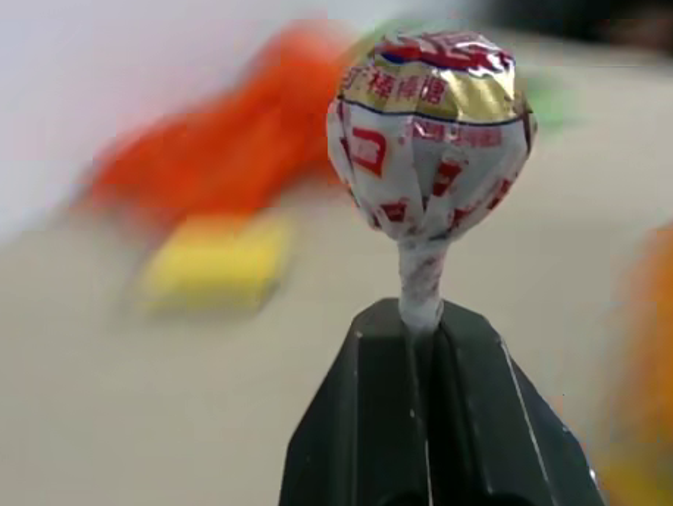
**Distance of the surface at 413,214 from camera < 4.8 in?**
Yes.

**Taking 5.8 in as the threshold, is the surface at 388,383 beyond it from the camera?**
No.

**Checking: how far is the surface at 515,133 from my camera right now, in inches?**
3.1

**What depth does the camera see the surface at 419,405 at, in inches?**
2.7

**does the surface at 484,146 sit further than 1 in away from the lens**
Yes.

